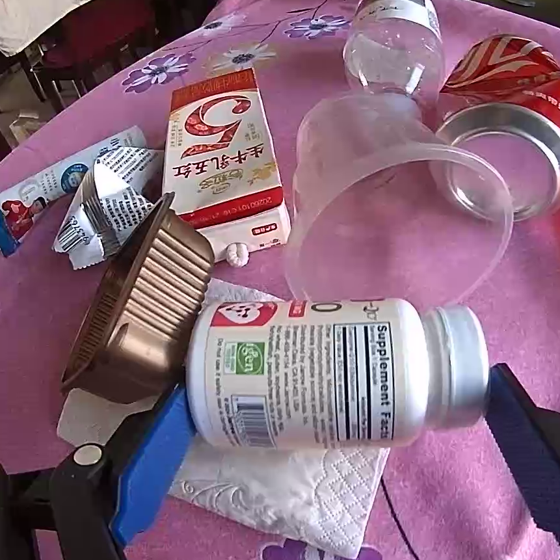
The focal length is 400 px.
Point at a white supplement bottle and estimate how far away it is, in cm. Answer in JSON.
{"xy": [335, 371], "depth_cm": 9.7}
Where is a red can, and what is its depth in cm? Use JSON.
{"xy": [511, 114], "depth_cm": 13.3}
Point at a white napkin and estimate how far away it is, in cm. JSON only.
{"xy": [277, 484], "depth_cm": 11.8}
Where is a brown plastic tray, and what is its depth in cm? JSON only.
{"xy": [140, 309], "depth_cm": 9.7}
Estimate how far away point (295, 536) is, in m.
0.108
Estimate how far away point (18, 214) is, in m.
0.183
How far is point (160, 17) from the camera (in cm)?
138.3
